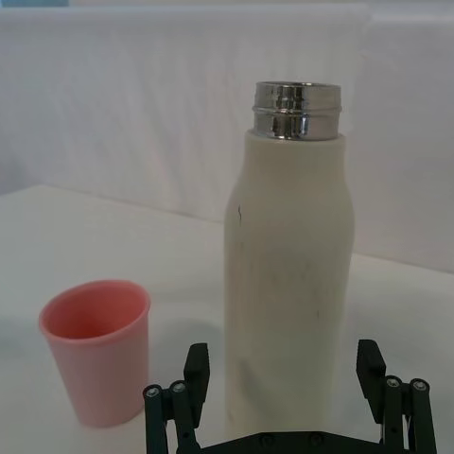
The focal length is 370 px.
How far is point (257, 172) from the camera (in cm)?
16.5
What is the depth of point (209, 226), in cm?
57.5
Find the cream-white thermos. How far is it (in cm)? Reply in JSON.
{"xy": [287, 274], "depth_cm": 17.1}
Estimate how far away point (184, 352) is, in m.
0.33
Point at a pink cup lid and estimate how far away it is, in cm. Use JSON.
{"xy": [98, 351], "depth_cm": 22.0}
